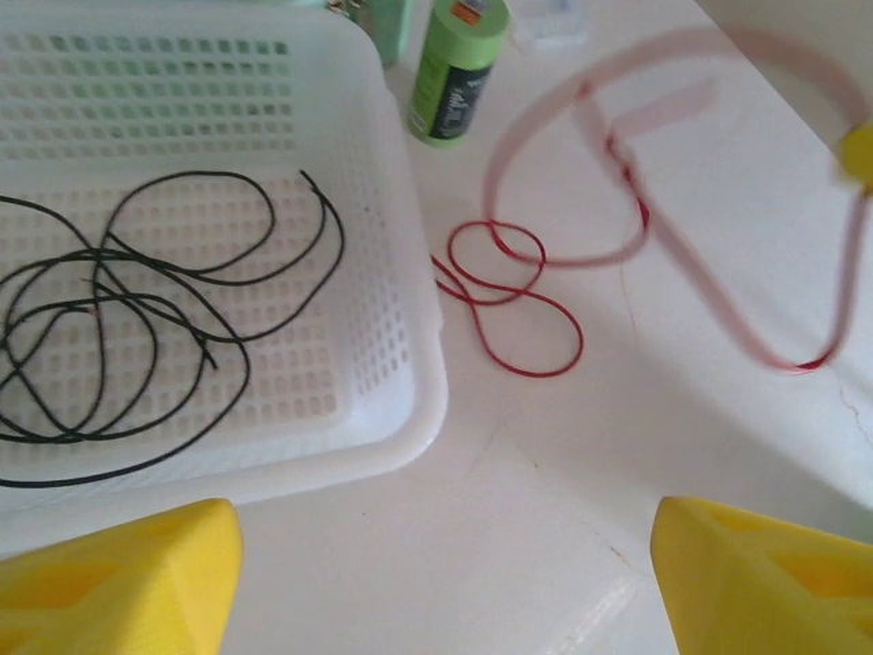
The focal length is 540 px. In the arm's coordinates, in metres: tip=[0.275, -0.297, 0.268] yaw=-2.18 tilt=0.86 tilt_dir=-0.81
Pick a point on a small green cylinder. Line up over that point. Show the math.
Small green cylinder: at (465, 27)
Going straight down, the gripper lands at: (353, 541)
Error right in the image: about 0.046 m
Error up in the image: about 0.293 m
Image right, in the arm's axes = (cos(yaw), sin(yaw)) = (cos(-2.18), sin(-2.18)) = (-0.572, -0.820)
Image up, in the arm's axes = (-sin(yaw), cos(yaw)) = (0.820, -0.572)
Move = error right * image right + error up * image up = 0.046 * (-0.572, -0.820) + 0.293 * (0.820, -0.572) = (0.214, -0.205) m
New position = tip + move = (0.275, -0.297) + (0.214, -0.205) = (0.489, -0.502) m
Distance to move = sqrt(0.214^2 + (-0.205)^2) = 0.296 m
Already lined up (within 0.02 m)? 0.296 >= 0.02, so no
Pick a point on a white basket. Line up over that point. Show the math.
White basket: at (119, 98)
Going straight down, the gripper lands at: (353, 541)
Error right in the image: about -0.157 m
Error up in the image: about 0.246 m
Image right, in the arm's axes = (cos(yaw), sin(yaw)) = (cos(-2.18), sin(-2.18)) = (-0.572, -0.820)
Image up, in the arm's axes = (-sin(yaw), cos(yaw)) = (0.820, -0.572)
Move = error right * image right + error up * image up = -0.157 * (-0.572, -0.820) + 0.246 * (0.820, -0.572) = (0.292, -0.012) m
New position = tip + move = (0.275, -0.297) + (0.292, -0.012) = (0.567, -0.309) m
Distance to move = sqrt(0.292^2 + (-0.012)^2) = 0.292 m
Already lined up (within 0.02 m)? 0.292 >= 0.02, so no
